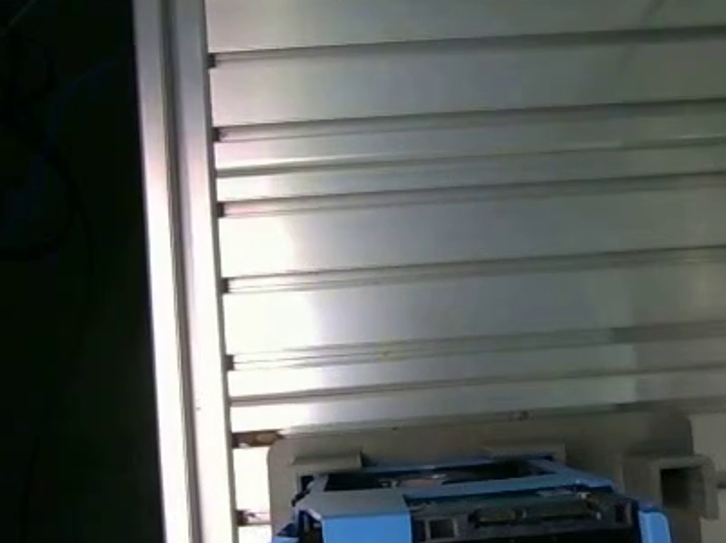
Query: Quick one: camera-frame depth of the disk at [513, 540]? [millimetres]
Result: 206
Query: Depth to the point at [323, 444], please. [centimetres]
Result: 35.4
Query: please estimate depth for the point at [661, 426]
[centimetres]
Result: 35.9
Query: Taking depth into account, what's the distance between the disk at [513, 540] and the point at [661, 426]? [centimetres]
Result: 18.8
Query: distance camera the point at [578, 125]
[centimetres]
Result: 38.7
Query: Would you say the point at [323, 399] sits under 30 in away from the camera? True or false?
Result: true
